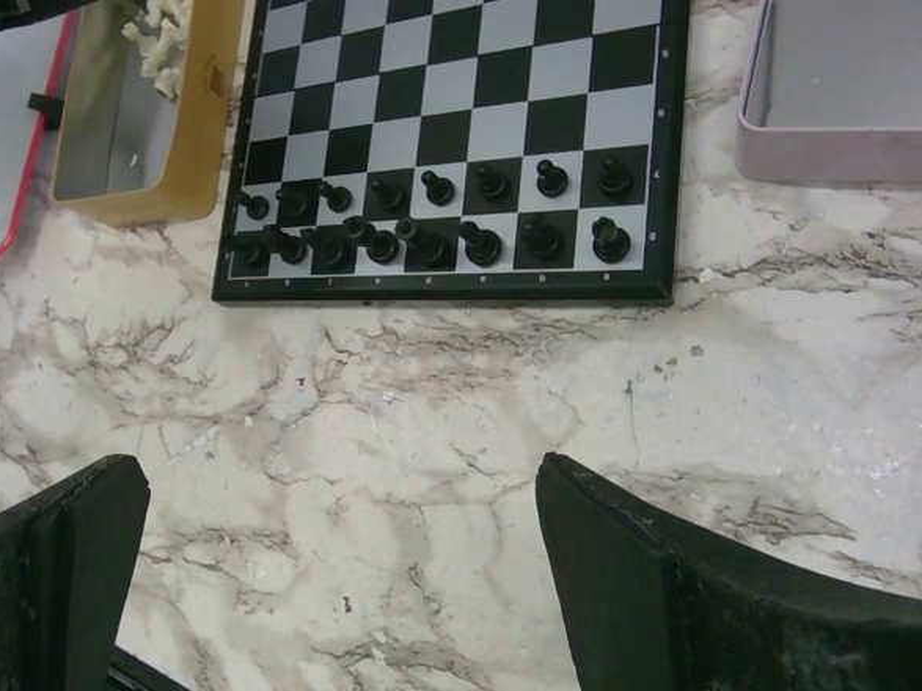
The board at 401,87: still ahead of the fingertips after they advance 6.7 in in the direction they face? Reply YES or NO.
YES
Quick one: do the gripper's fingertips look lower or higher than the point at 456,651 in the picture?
higher
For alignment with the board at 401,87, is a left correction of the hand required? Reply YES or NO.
NO
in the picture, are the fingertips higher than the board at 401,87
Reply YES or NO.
NO
